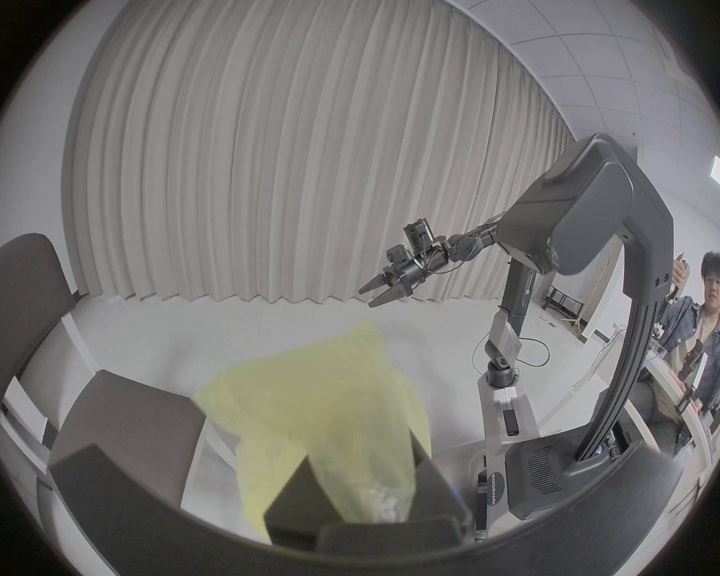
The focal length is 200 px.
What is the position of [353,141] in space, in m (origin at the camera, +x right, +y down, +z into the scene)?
(-0.044, -0.932, 1.087)

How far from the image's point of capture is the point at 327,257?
4.582 feet

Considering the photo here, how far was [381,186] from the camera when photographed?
127.3 centimetres

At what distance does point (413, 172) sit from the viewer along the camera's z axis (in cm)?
126.2

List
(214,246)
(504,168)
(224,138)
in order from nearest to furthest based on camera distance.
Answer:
(224,138), (214,246), (504,168)

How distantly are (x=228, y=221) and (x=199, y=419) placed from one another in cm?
121.7

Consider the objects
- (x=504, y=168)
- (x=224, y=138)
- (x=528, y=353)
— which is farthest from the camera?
(x=528, y=353)

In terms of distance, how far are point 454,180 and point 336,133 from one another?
3.049 ft

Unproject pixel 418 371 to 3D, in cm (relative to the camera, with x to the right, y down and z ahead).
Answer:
(35.5, 50.0, 111.0)

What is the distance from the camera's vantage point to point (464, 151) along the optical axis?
1206 mm

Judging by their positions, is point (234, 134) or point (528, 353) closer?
point (234, 134)

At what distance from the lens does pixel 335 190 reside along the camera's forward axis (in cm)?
117.8

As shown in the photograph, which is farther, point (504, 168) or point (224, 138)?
point (504, 168)

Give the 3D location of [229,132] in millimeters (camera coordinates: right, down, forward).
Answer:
(-780, -931, 853)

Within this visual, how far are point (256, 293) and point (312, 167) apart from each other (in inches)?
38.18

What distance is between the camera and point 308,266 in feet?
4.690

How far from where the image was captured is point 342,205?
1280mm

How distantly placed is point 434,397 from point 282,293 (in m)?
1.242

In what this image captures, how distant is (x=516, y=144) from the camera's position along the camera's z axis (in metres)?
1.129

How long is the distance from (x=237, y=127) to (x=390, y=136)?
0.976 metres

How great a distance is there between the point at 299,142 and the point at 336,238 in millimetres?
681

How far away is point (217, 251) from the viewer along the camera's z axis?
112.7 centimetres

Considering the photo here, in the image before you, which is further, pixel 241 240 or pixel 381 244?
pixel 381 244
